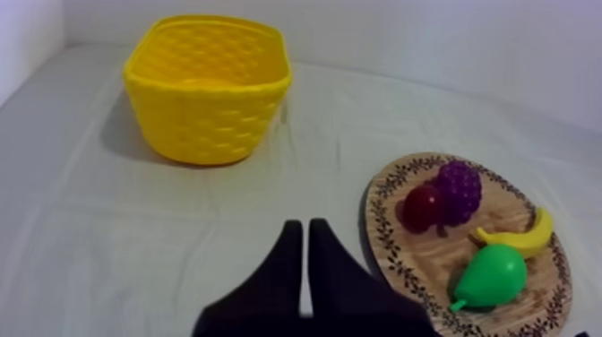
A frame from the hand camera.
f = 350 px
[INFO] the small red fruit at <418, 210> physical width: 0.058 meters
[INFO] the banana at <529, 241> observed depth: 0.370 meters
[INFO] real distance the banana at <529, 241> to the wooden board at <421, 260>: 0.163 meters
